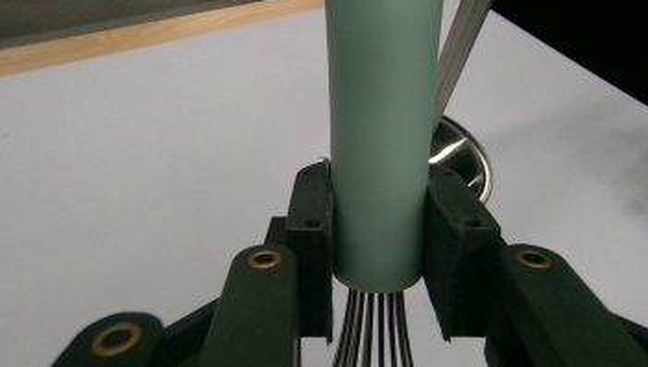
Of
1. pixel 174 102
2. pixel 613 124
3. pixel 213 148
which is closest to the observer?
pixel 213 148

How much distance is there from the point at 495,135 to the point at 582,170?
0.087m

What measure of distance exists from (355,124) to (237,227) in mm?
225

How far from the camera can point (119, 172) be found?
0.309 metres

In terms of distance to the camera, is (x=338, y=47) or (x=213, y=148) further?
(x=213, y=148)

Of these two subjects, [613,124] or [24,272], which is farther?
[613,124]

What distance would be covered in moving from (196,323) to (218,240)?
22.2cm

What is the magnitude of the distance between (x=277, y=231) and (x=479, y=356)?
22.3cm

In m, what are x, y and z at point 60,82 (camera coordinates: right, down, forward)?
(-0.238, -0.092, 0.362)

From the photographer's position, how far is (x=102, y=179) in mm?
304

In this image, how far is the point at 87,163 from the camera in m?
0.311

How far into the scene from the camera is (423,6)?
0.073m

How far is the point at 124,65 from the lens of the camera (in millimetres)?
387

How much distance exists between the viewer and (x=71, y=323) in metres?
0.239

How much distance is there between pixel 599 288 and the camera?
299mm

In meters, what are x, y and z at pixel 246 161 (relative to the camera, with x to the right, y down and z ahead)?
(-0.064, -0.018, 0.333)

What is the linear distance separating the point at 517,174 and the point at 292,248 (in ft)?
1.122

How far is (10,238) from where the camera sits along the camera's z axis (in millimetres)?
266

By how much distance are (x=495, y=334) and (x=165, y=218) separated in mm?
261

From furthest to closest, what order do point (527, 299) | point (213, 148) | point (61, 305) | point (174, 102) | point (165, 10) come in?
point (165, 10)
point (174, 102)
point (213, 148)
point (61, 305)
point (527, 299)

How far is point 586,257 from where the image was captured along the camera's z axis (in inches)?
12.44

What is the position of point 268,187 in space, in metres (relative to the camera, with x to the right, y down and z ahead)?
(-0.044, 0.003, 0.319)

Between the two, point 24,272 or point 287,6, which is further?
point 287,6
